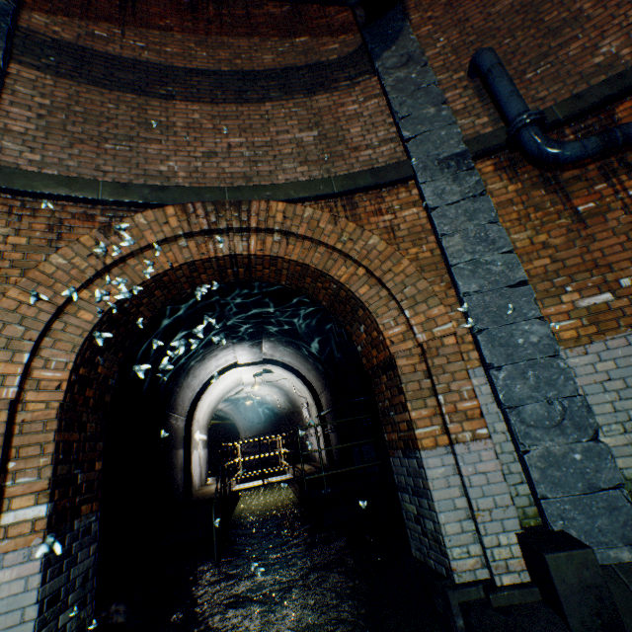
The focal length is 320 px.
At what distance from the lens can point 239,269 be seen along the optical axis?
4203mm

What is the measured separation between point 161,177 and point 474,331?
417cm

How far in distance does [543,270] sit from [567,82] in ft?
8.12

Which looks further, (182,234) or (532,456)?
(182,234)

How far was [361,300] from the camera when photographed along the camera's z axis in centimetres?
372

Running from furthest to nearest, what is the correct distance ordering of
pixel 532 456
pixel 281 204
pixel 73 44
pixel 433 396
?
pixel 73 44, pixel 281 204, pixel 433 396, pixel 532 456

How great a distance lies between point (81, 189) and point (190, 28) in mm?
3881

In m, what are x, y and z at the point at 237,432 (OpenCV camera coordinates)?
(-7.55, 11.15, 30.38)

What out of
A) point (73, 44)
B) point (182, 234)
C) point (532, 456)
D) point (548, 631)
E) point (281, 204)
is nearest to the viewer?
point (548, 631)

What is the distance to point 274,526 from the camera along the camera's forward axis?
8.25 meters

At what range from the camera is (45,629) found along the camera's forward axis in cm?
237

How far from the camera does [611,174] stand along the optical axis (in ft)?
11.3

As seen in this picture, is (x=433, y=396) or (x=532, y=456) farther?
(x=433, y=396)

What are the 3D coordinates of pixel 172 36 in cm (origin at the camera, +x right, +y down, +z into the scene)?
(-233, -454, 513)

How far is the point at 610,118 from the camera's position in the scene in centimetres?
356

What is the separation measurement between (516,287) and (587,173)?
1.64 m

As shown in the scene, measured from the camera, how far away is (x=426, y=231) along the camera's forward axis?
12.8 feet

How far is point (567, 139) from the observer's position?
3717 millimetres

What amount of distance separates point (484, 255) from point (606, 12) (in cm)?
347

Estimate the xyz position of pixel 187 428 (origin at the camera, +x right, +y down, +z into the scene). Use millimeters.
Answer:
(-4030, 3505, 9883)

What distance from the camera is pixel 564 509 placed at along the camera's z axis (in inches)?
104

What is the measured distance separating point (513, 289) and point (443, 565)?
275cm
